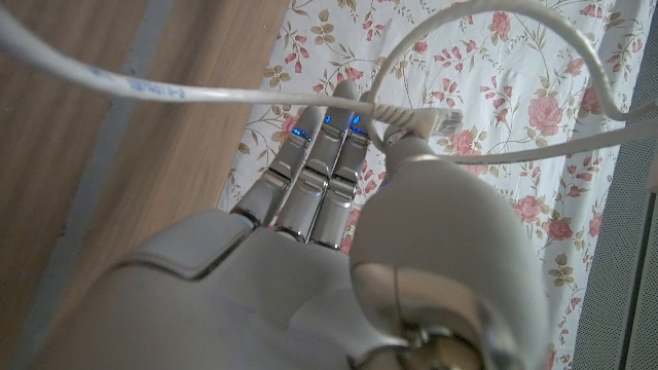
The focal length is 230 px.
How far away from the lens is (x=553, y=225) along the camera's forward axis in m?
0.53

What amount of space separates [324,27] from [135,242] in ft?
1.50

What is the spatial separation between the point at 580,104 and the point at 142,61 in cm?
82.4

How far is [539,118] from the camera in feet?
1.67

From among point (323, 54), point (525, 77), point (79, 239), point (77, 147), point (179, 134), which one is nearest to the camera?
point (77, 147)

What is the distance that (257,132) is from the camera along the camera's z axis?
434 mm

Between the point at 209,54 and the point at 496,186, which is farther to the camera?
the point at 496,186

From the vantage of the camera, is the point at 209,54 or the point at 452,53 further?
the point at 452,53

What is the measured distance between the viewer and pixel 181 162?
25.3 cm

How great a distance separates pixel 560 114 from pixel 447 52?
0.952 ft

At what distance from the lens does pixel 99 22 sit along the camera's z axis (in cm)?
12.6

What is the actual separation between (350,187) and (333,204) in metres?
0.01

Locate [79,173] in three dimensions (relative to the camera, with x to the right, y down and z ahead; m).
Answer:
(-0.155, -0.010, 0.143)

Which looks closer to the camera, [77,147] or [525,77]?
[77,147]

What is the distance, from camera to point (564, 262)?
20.39 inches

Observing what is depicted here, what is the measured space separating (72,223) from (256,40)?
0.31 m

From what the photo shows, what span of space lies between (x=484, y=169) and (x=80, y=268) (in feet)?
2.07

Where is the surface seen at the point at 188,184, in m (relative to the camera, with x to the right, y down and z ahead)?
(-0.171, -0.008, 0.282)

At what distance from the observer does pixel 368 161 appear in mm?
466

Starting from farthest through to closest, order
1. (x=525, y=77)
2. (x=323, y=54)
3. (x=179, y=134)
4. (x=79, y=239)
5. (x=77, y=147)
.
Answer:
(x=525, y=77)
(x=323, y=54)
(x=179, y=134)
(x=79, y=239)
(x=77, y=147)

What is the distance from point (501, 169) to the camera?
501mm

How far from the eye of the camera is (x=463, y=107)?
0.49 m

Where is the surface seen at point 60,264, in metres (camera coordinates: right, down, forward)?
(-0.175, 0.045, 0.150)
